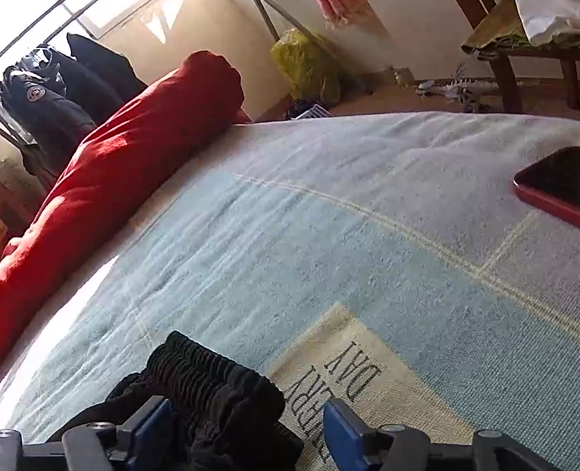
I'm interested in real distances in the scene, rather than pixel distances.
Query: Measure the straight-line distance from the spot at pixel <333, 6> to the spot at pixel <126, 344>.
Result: 177.5 cm
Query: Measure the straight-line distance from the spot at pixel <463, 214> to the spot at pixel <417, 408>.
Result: 12.6 cm
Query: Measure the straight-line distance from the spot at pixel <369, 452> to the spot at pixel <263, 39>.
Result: 275.8 cm
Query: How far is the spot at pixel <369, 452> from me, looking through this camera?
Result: 8.9 cm
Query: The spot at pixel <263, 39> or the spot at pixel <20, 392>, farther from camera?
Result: The spot at pixel <263, 39>
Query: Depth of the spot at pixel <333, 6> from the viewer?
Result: 172.7 cm
